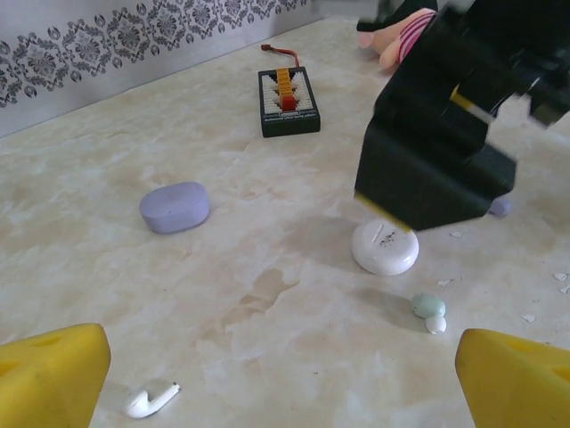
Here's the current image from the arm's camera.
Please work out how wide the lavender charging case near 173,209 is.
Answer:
Around 0.057 metres, I'd say.
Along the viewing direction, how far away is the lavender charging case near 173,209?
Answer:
Looks like 0.297 metres.
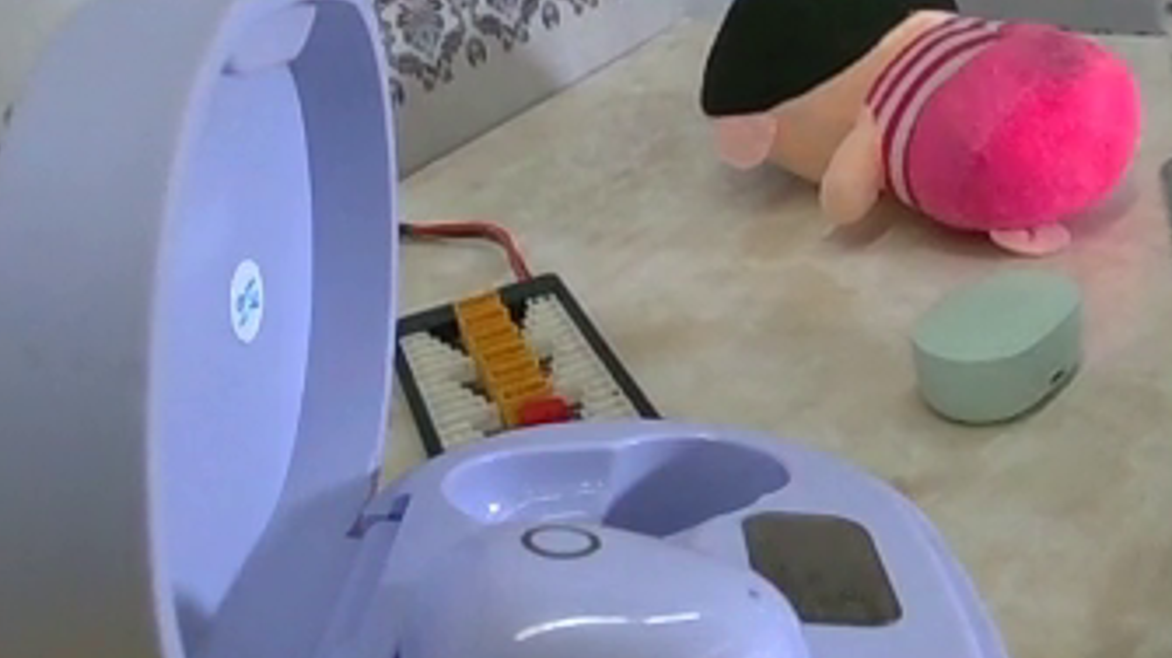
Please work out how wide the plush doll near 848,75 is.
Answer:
Around 0.082 metres, I'd say.
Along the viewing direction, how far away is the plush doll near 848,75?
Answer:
Looks like 0.526 metres.
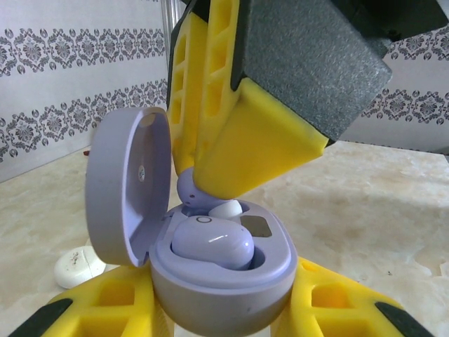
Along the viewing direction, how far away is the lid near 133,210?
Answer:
Looks like 0.087 metres.
